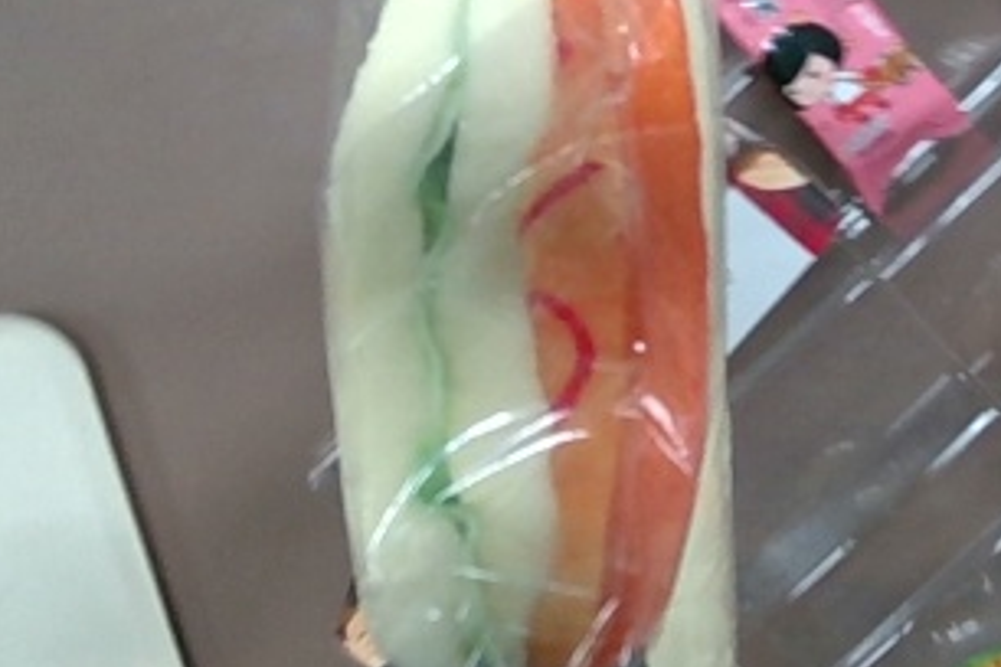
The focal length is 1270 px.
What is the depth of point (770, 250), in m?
0.440
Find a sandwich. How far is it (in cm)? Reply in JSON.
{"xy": [534, 351], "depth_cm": 14.3}
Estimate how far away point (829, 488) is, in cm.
56.3
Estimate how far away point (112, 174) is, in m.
0.541
